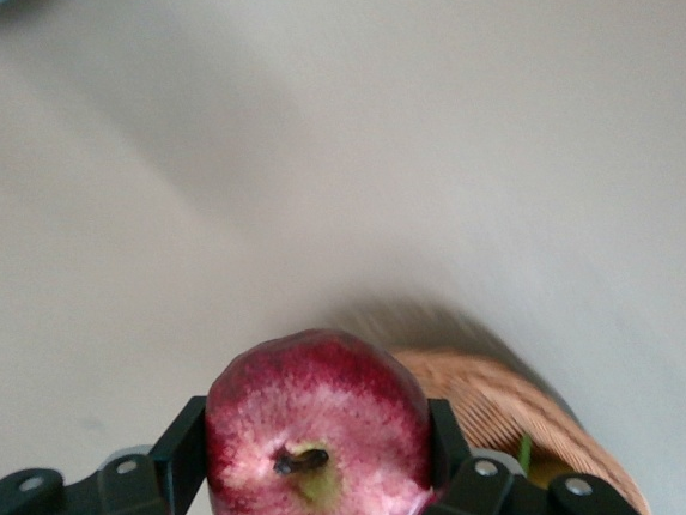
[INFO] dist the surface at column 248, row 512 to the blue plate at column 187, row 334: Blue plate not visible.
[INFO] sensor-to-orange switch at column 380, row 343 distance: No orange switch in this image.
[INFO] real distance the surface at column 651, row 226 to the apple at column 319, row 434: 337 millimeters.
